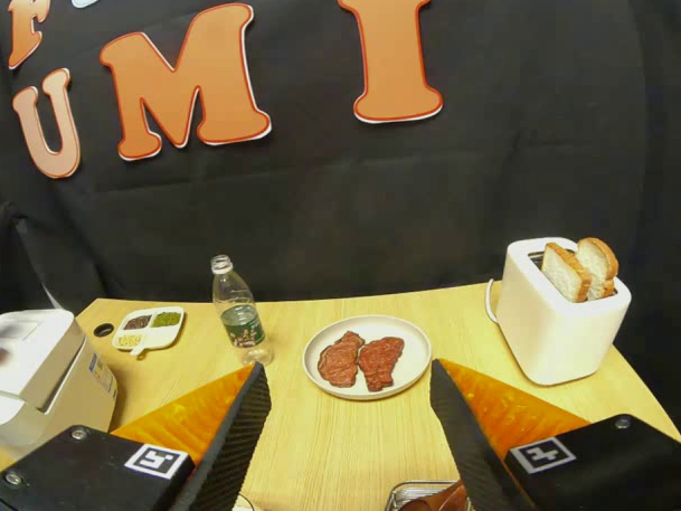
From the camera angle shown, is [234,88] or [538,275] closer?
[538,275]

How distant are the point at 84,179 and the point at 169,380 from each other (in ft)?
1.805

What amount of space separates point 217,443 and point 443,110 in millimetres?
633

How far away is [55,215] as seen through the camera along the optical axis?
0.726m

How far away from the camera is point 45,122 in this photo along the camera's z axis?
58.5 centimetres

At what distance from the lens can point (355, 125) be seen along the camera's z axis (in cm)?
59.4

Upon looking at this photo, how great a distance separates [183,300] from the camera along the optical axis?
2.745 ft

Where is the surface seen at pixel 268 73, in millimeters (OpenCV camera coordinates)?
(-129, -358, 545)

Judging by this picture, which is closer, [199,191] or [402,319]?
[402,319]

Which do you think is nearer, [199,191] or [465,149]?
[465,149]

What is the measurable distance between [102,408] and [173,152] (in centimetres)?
55.0

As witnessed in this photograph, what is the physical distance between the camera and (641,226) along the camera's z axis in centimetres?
59.5

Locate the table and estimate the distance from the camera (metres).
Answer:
[341,459], 0.384 metres

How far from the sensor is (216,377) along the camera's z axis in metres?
0.557

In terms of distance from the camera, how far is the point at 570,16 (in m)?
0.430

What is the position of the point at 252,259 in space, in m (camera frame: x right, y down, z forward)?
(-0.190, 0.014, 0.758)

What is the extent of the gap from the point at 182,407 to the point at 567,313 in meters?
0.400

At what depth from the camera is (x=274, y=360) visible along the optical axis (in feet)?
1.932
